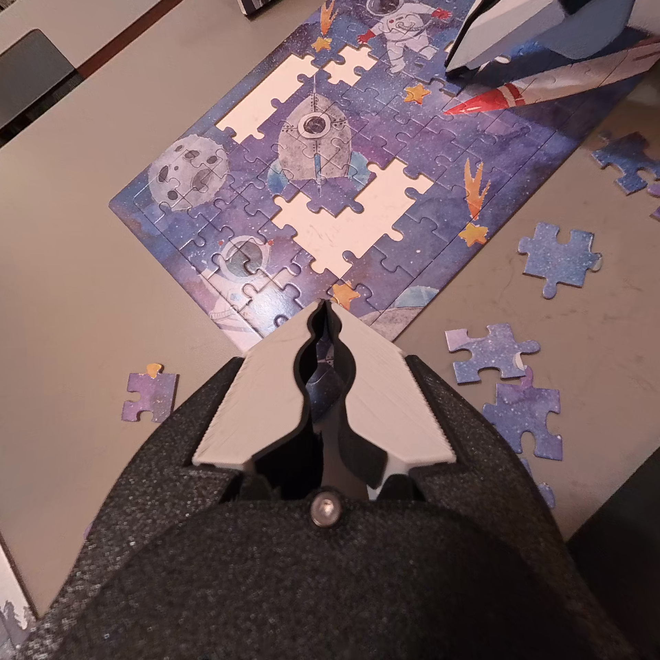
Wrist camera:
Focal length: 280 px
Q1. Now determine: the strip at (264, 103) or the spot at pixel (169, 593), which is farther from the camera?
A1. The strip at (264, 103) is more distant.

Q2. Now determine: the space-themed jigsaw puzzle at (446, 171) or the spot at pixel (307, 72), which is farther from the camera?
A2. The spot at pixel (307, 72) is more distant.

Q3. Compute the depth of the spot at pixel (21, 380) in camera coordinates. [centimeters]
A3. 17.7 centimeters from the camera.

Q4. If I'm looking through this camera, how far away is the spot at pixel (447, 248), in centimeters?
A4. Its depth is about 15.4 centimeters.

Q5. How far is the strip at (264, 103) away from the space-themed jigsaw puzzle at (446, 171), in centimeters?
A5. That's roughly 14.2 centimeters.

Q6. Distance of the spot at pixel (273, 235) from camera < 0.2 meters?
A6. Yes.

